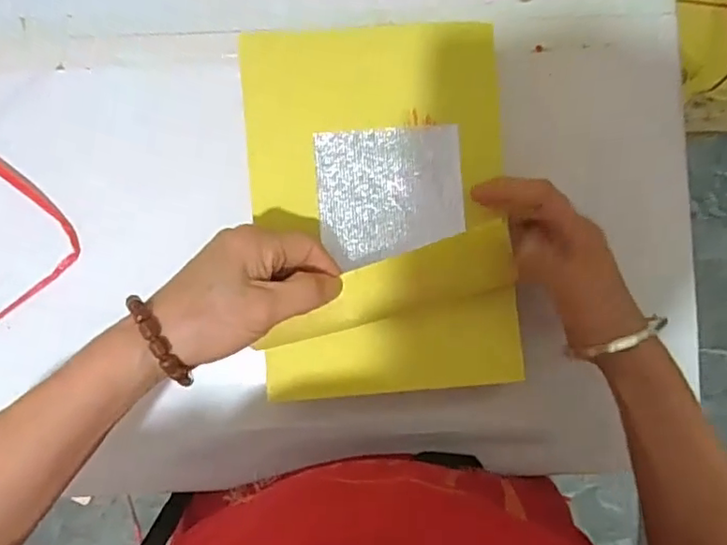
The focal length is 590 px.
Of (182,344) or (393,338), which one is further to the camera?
(393,338)

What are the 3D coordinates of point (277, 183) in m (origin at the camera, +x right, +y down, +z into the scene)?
(-0.054, -0.057, 0.374)

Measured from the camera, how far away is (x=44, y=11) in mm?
429

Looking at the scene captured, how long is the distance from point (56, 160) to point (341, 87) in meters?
0.220

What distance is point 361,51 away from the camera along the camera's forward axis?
0.371m

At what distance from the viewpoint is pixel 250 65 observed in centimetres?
36.7

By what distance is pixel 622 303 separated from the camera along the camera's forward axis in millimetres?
339

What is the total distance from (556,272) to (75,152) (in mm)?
348

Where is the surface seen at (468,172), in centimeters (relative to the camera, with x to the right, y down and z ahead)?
(6.7, -6.3, 37.4)

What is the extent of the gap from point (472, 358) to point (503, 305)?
0.036 m

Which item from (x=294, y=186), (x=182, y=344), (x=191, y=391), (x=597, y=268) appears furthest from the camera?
(x=191, y=391)

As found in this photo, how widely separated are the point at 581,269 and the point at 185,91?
312 millimetres

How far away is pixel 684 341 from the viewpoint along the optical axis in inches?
16.63

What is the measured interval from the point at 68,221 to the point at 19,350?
0.320 feet

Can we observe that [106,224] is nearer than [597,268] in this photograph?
No

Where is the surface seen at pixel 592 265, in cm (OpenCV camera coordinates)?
(12.9, -0.4, 33.5)

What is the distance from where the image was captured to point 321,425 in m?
0.416

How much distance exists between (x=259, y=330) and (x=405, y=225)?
124mm

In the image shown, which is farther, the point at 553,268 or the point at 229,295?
the point at 553,268

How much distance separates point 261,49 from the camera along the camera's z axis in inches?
14.40

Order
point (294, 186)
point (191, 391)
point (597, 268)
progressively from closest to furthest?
1. point (597, 268)
2. point (294, 186)
3. point (191, 391)

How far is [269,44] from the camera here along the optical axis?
366 millimetres

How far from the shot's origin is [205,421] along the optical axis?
1.380 feet
